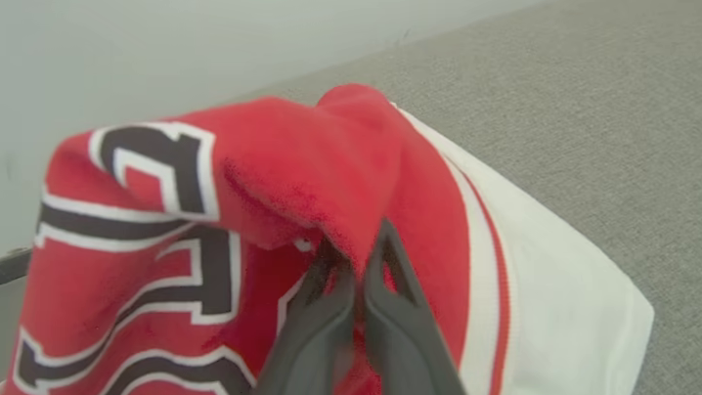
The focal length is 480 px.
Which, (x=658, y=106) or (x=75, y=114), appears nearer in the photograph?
(x=658, y=106)

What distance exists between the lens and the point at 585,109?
31.2cm

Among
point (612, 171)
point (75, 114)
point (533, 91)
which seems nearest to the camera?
point (612, 171)

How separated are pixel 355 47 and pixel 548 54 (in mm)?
353

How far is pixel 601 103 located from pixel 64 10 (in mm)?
540

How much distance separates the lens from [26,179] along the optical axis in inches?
25.14

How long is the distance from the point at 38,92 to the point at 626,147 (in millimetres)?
614

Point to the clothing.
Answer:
(150,298)

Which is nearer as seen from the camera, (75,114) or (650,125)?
(650,125)

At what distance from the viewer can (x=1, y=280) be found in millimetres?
721

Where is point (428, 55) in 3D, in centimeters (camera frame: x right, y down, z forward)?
(6.0, -11.0, 40.0)

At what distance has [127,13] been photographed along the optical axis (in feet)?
1.869

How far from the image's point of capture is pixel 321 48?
2.217 feet

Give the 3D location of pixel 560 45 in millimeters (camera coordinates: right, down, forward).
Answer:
(157, -113, 388)

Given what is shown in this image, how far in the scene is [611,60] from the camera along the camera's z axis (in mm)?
357

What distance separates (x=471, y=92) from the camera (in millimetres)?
357

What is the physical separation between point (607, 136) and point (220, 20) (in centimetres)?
47.9

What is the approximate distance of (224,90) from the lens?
26.19 inches
